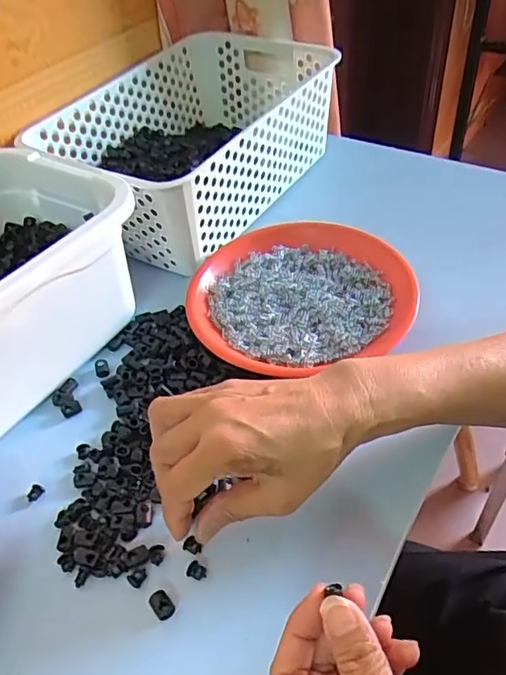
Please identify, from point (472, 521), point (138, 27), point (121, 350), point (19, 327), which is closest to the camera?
point (19, 327)

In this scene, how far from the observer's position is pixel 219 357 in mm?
435

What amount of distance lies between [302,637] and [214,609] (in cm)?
7.6

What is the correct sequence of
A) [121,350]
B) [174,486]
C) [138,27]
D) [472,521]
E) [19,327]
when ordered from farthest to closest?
[472,521] > [138,27] > [121,350] > [19,327] > [174,486]

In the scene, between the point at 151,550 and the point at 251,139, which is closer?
the point at 151,550

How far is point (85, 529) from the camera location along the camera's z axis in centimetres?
35.5

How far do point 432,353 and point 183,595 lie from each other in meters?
0.213

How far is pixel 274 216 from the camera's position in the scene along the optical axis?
0.609 m

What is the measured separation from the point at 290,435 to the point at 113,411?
176mm

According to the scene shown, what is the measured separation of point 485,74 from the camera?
148.0 centimetres

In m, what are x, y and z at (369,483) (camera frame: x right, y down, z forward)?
(0.078, 0.099, 0.364)

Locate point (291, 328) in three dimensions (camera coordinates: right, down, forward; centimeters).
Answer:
(3.2, -0.7, 46.1)

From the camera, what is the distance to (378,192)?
0.686 metres

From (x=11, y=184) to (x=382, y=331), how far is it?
353mm

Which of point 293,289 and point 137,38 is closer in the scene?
point 293,289

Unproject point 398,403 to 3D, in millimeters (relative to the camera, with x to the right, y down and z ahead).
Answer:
(86, 39, 319)

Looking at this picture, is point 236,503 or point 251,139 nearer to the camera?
point 236,503

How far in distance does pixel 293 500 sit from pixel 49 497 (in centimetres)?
17.6

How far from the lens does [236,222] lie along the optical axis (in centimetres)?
55.6

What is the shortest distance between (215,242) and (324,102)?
0.205m

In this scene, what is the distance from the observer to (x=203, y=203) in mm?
490

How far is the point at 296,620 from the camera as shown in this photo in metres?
0.259

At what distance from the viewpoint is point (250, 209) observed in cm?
56.5
